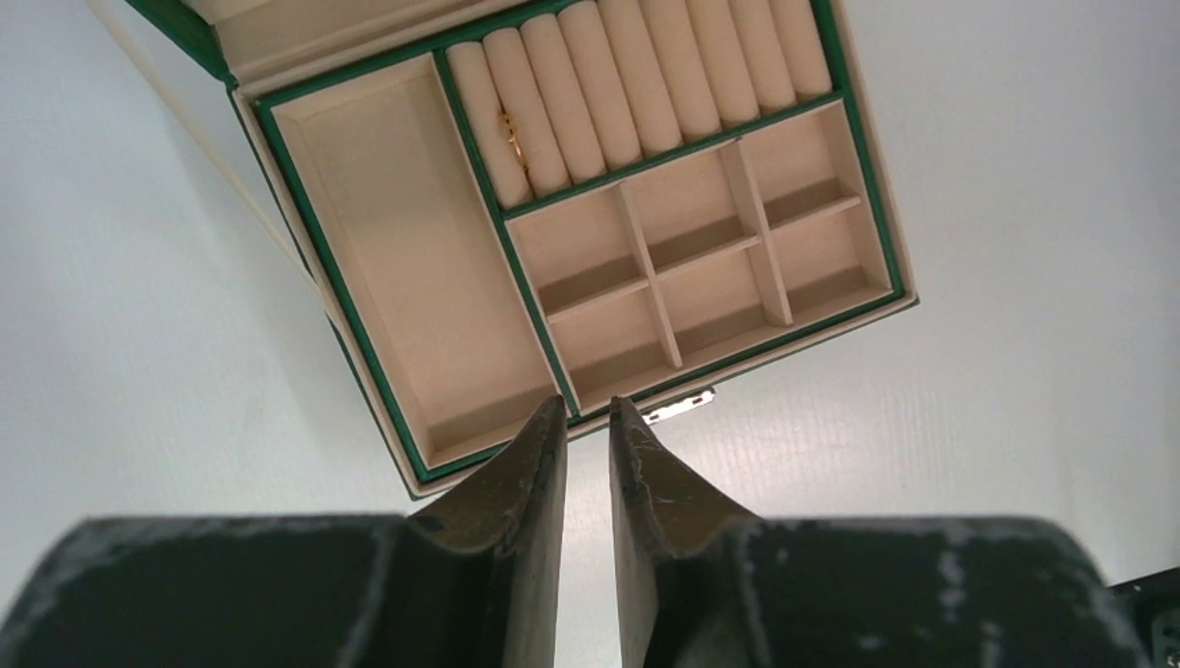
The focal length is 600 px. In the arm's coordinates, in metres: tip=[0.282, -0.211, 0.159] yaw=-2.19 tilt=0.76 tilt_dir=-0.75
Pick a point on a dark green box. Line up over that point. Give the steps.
Dark green box: pixel (390, 251)
Spot straight below the gripper: (560, 351)
Gap right in the picture ≈ -0.068 m
Gap up in the picture ≈ 0.041 m
Picture right, in the arm's axes = (cos(yaw), sin(yaw)) = (cos(-2.19), sin(-2.19)) = (-0.580, -0.814)
Picture up, in the arm's axes = (-sin(yaw), cos(yaw)) = (0.814, -0.580)
Move = gap right × picture right + gap up × picture up = -0.068 × (-0.580, -0.814) + 0.041 × (0.814, -0.580) = (0.073, 0.032) m
Goal = tip + move = (0.282, -0.211) + (0.073, 0.032) = (0.355, -0.179) m
Length of the move = √(0.073² + 0.032²) = 0.080 m
Lined up to begin with (within 0.02 m)? 0.080 ≥ 0.02, so no
